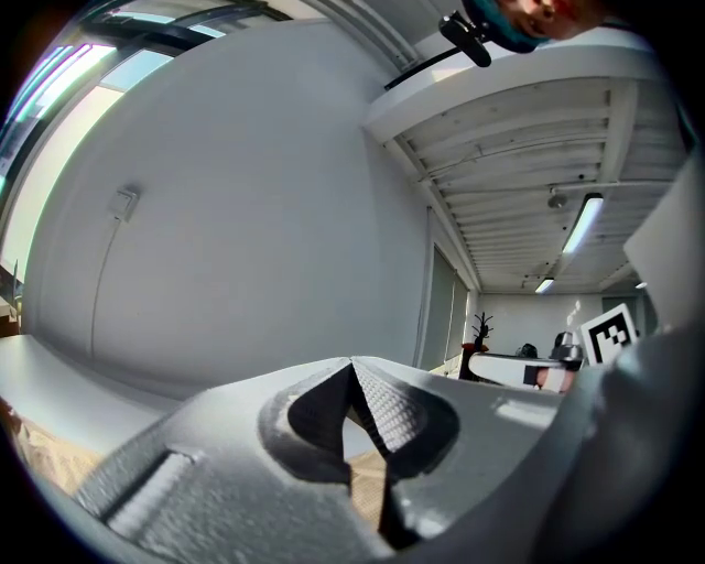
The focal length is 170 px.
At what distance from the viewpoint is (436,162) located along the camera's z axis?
4.283ft

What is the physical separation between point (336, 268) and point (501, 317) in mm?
5519

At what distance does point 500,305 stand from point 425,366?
3976mm

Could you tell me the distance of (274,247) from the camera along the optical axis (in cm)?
58.6

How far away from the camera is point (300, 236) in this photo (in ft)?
2.16

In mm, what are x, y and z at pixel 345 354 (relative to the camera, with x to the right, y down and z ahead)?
(-40, 382, 802)

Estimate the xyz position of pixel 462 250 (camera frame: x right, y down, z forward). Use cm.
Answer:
(175.7, -46.5, 238.7)

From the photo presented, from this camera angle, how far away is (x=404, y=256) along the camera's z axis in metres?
1.24

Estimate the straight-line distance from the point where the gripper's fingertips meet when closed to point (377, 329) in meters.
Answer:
0.93

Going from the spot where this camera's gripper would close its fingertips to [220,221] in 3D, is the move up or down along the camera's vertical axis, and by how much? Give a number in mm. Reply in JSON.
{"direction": "up", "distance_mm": 245}

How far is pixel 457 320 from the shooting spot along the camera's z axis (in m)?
3.18

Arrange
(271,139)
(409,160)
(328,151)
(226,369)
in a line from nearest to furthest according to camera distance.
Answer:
1. (226,369)
2. (271,139)
3. (328,151)
4. (409,160)

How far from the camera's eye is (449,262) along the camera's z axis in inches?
104.75

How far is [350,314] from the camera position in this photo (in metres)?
0.84

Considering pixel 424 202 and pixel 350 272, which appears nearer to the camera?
pixel 350 272

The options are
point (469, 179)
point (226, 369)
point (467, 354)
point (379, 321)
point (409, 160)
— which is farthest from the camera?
point (467, 354)

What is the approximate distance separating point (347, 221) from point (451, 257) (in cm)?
235.6

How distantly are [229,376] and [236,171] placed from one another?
0.73m

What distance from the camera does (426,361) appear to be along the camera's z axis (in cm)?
199.9

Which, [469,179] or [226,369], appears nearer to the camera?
[226,369]

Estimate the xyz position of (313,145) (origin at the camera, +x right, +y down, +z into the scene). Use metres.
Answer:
(-0.198, -0.665, 0.684)

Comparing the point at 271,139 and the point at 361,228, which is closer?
the point at 271,139

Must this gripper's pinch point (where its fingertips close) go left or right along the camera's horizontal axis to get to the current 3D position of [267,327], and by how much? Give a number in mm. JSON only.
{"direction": "left", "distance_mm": 322}

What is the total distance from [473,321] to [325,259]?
16.089 ft

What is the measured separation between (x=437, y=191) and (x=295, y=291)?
182.2 cm

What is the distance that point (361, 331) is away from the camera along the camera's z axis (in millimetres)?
893

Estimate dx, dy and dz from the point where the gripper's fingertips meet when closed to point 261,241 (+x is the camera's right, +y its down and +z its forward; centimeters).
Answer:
(-34.1, -19.0, 44.2)
